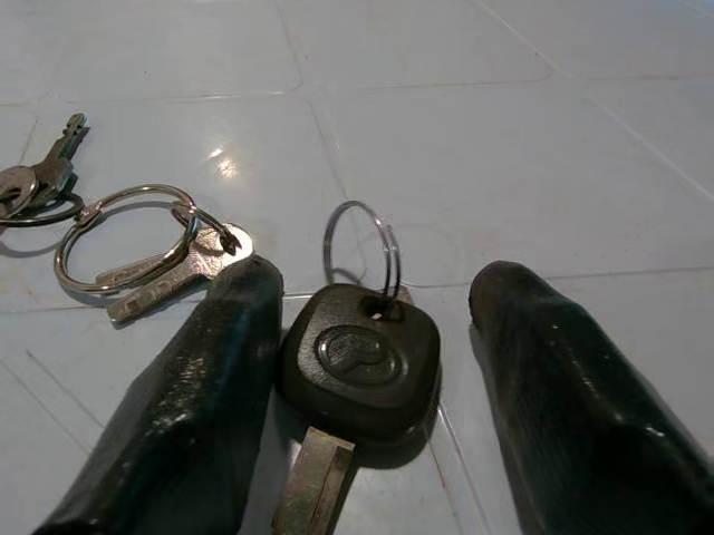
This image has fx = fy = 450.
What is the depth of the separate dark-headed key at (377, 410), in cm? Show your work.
Real span ≈ 2.5 cm
Endpoints: (295, 409), (428, 411)
Span in pixels = √((428 − 295)² + (411 − 409)²) = 133 px
Distance = focal length × real span ÷ span in pixels = 450 × 2.5 ÷ 133 = 8.5 cm
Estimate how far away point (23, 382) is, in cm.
10.5
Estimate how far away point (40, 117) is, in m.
0.184
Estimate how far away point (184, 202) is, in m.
0.145
